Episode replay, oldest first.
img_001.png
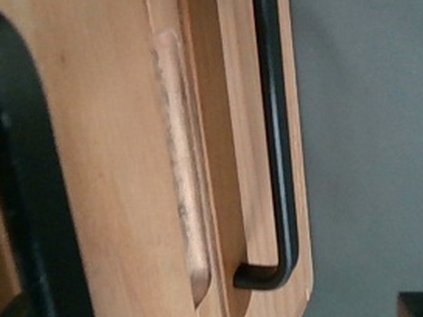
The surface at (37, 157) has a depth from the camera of 11.7 cm.
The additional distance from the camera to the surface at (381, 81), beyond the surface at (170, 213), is 11.9 cm.
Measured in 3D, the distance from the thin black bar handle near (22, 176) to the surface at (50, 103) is 6.4 cm.
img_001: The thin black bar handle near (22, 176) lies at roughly 11.4 cm from the camera.
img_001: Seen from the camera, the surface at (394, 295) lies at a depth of 42.4 cm.
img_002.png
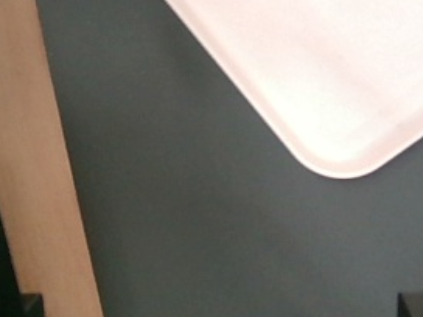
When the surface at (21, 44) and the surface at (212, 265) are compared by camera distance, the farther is the surface at (212, 265).
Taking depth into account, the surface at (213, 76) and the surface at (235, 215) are 9.0 cm apart.
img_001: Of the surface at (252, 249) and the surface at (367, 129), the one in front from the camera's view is the surface at (252, 249).
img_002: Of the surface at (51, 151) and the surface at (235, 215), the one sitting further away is the surface at (235, 215).
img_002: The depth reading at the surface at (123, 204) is 40.4 cm.
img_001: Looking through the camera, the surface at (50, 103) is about 17.4 cm away.
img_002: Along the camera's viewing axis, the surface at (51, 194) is 21.6 cm out.
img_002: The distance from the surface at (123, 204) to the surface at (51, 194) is 18.9 cm.
